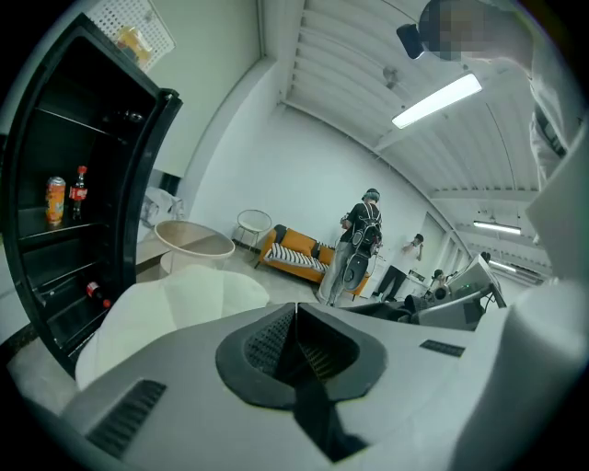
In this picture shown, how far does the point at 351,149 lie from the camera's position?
2319 mm

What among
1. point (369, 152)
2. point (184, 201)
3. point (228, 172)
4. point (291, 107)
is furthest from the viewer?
point (369, 152)

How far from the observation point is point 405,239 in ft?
8.942

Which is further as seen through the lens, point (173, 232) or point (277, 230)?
point (277, 230)

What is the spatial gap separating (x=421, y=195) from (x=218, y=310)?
4.231m

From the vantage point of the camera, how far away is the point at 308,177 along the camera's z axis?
2.321 metres

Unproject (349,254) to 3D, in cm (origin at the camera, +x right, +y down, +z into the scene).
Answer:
(66.6, 24.5, 165.2)

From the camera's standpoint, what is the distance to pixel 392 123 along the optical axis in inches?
62.24

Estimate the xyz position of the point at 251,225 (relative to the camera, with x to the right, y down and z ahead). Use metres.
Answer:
(-0.726, -0.147, 2.235)

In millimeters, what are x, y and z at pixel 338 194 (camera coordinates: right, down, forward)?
(776, -733, 2419)

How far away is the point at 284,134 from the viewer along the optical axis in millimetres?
2151

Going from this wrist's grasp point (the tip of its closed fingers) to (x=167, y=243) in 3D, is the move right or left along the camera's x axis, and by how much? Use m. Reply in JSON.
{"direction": "left", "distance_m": 0.726}

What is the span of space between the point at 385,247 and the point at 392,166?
5.745ft

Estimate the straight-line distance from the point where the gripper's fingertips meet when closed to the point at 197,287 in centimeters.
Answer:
52.6

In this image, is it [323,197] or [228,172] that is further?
[323,197]

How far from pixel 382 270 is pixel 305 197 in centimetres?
208.6

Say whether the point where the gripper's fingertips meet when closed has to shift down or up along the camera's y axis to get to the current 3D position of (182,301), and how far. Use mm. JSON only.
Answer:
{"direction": "down", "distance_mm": 179}

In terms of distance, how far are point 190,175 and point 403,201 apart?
3732mm

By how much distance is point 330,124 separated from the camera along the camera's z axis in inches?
81.90

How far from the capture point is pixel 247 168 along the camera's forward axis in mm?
2163

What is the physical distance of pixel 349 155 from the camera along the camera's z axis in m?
2.335

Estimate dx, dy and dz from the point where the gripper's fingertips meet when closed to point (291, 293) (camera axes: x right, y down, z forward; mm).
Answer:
(-62, 686, 1538)

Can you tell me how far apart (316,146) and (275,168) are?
84.7cm

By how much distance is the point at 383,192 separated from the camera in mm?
2505

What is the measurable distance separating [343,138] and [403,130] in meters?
1.108

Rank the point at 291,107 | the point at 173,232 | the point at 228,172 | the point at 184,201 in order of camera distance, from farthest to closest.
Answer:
1. the point at 291,107
2. the point at 228,172
3. the point at 184,201
4. the point at 173,232

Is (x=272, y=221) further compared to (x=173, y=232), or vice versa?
(x=272, y=221)
